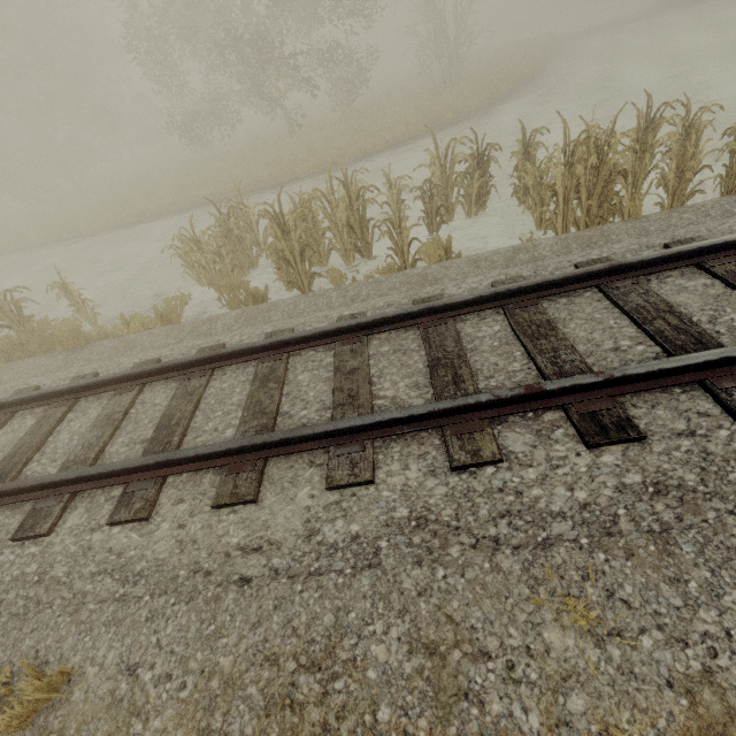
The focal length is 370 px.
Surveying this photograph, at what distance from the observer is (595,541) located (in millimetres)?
2361

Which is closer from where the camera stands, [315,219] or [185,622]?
[185,622]

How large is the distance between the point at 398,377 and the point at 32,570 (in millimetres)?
3571

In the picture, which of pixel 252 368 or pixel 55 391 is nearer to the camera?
pixel 252 368

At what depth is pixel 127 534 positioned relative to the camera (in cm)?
310

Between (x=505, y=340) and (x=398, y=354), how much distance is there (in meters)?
1.11

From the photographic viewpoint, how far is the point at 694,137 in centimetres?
583

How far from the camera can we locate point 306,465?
126 inches

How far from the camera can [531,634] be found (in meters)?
2.09

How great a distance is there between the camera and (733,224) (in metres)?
4.32

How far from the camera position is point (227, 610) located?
8.53 ft

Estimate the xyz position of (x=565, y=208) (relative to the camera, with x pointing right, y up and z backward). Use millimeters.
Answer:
(3264, 2636, -6090)

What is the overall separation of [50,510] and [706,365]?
18.8ft

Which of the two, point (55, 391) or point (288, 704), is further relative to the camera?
point (55, 391)

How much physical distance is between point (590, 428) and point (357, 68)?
954 inches

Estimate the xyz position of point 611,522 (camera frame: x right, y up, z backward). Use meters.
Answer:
(1.57, -1.00, -2.38)

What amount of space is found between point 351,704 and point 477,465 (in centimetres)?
164

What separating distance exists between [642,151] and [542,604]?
6828 mm

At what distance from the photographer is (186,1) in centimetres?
1780

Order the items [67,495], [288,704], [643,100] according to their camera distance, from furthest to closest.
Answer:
[643,100] → [67,495] → [288,704]

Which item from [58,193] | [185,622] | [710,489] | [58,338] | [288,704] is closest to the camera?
[288,704]

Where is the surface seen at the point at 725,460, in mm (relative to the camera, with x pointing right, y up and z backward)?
(2346, -608, -2418)
